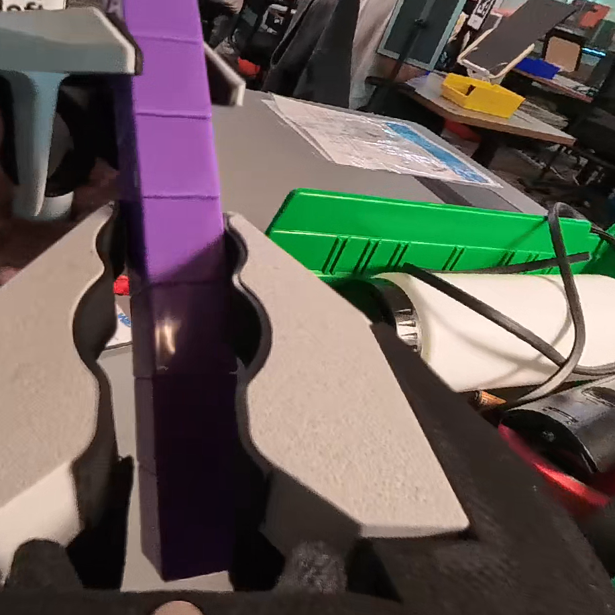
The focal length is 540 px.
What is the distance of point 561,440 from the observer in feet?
0.954

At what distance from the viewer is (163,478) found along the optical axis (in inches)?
4.40

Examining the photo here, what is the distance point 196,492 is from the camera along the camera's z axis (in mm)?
115

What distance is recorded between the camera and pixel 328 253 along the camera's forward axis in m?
0.337

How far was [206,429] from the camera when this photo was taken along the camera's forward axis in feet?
0.383

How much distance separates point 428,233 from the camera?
0.368 m

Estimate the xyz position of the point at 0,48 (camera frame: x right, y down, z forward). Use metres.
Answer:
(-0.081, -0.069, 0.124)

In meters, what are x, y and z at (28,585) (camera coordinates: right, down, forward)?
(-0.030, 0.029, 0.055)

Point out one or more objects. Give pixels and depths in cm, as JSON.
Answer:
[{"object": "green bin", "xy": [440, 235], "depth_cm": 37.4}, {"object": "bar", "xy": [161, 74], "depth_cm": 12.0}, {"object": "white bottle", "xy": [484, 351], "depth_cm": 33.2}]

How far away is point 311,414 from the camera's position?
8.2cm

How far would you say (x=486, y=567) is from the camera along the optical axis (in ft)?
0.230
